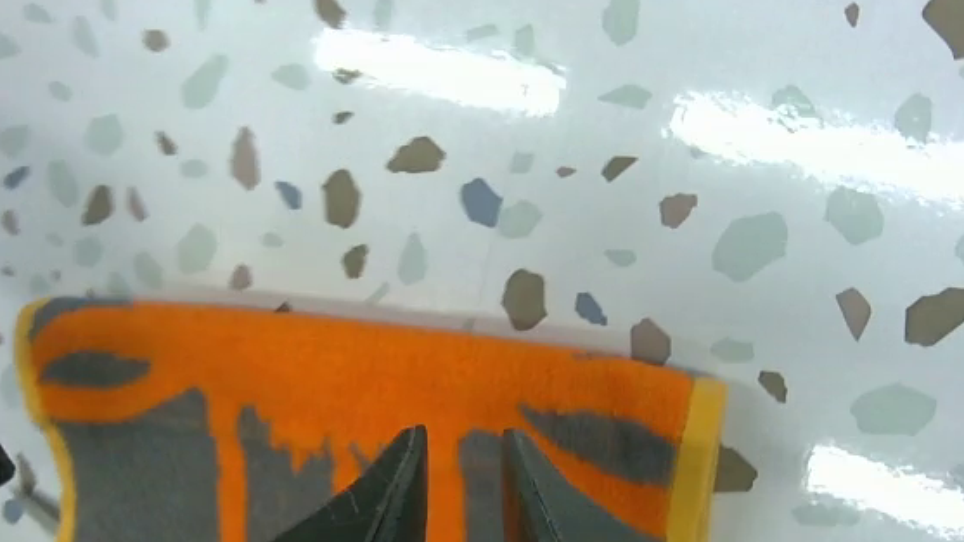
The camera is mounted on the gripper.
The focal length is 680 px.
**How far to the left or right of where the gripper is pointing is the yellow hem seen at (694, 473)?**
2.4 inches right

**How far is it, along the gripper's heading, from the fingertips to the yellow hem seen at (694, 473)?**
0.4 inches

